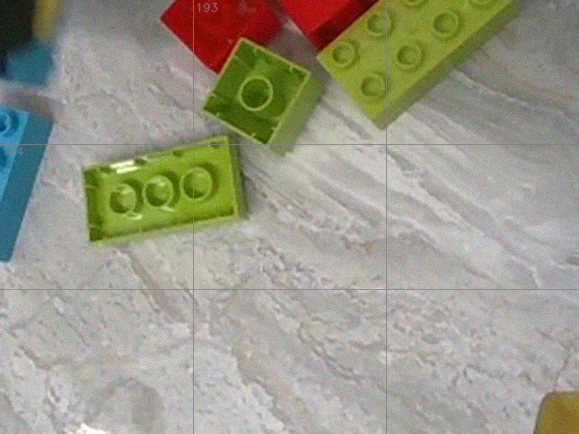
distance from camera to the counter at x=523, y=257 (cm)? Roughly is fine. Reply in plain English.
Close to 28cm.
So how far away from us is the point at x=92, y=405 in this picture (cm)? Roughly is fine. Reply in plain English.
It's 32cm away.
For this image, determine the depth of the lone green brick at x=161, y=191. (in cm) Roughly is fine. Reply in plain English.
Estimated at 32cm.
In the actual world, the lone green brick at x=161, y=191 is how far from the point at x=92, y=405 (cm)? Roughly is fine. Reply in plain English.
Around 9cm.
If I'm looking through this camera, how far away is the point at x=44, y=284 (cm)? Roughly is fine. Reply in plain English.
Maybe 34cm.
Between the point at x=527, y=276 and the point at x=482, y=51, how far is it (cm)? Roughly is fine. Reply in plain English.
Looks like 8cm.
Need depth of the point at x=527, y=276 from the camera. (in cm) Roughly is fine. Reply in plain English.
Somewhere near 28cm.
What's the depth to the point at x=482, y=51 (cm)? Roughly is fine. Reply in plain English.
I'd estimate 29cm.
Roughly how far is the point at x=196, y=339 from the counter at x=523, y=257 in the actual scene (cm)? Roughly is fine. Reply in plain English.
Around 12cm.
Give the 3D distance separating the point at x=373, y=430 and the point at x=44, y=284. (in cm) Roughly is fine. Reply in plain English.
Looks like 14cm.
